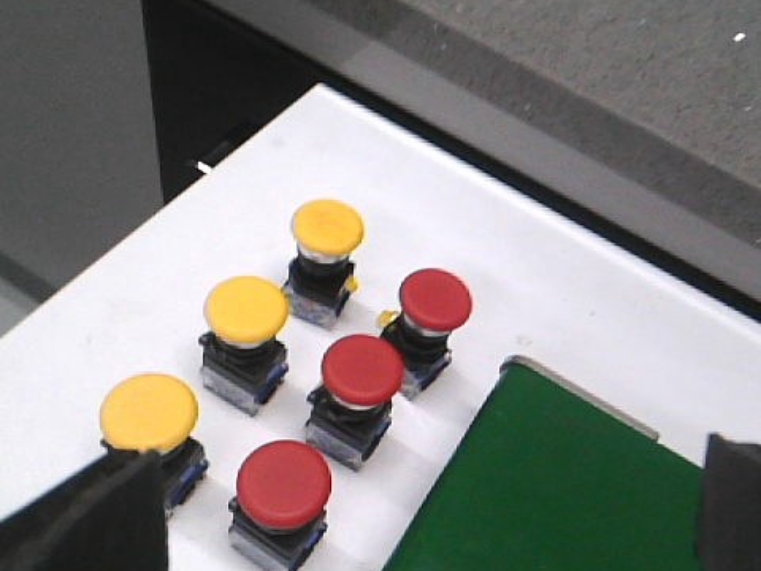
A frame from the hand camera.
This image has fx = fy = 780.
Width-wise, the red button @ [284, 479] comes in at 1.5 inches.
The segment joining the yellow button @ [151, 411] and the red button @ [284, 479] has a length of 2.4 inches.
